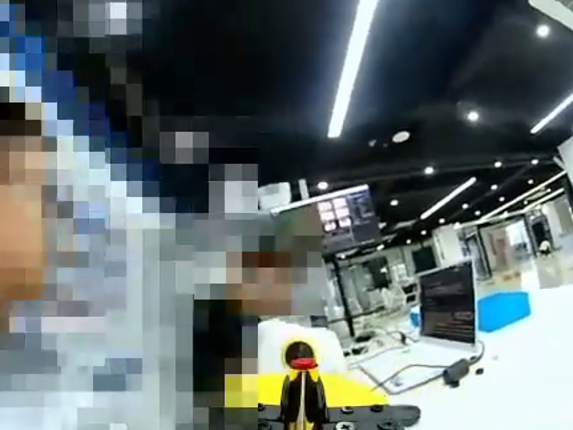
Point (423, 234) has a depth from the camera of 196.5 inches.
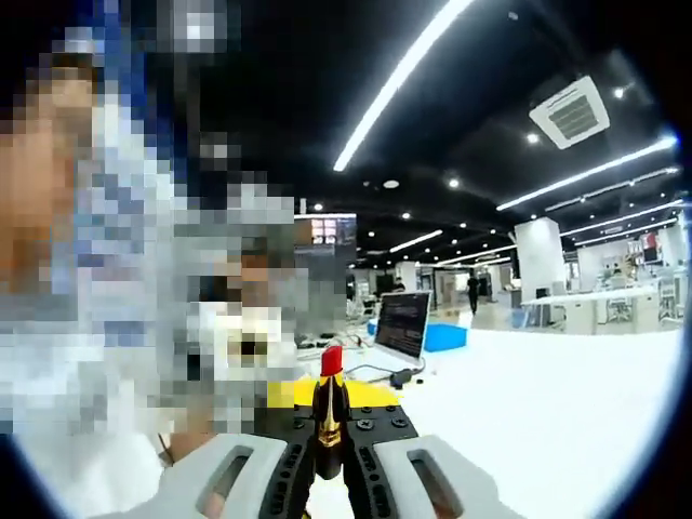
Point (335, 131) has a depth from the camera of 93.5 inches.
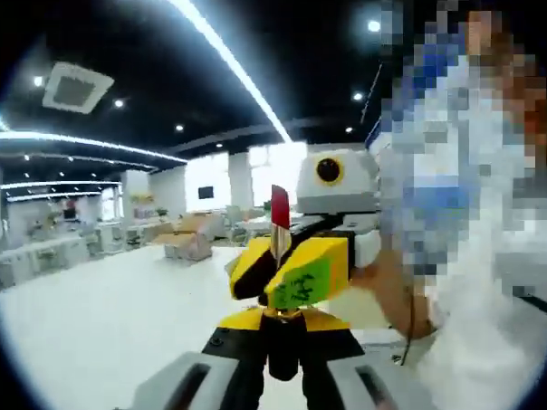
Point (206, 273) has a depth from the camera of 24.8 inches.
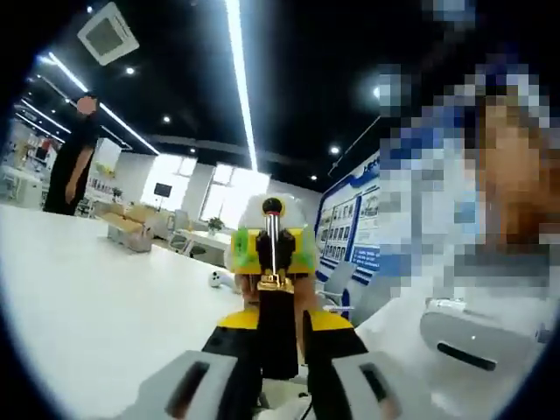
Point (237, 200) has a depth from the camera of 187.4 inches.
